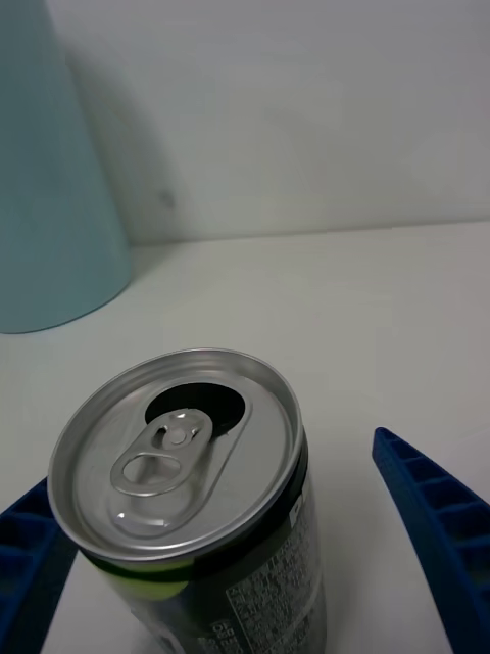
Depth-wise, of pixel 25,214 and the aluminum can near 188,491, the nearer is the aluminum can near 188,491.
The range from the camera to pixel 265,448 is eight centimetres.
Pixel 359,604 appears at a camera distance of fourteen centimetres.
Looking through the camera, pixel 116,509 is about seven centimetres away.
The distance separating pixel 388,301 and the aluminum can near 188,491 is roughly twenty-five centimetres.
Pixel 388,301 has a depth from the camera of twenty-nine centimetres.
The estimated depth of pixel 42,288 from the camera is thirty-two centimetres.
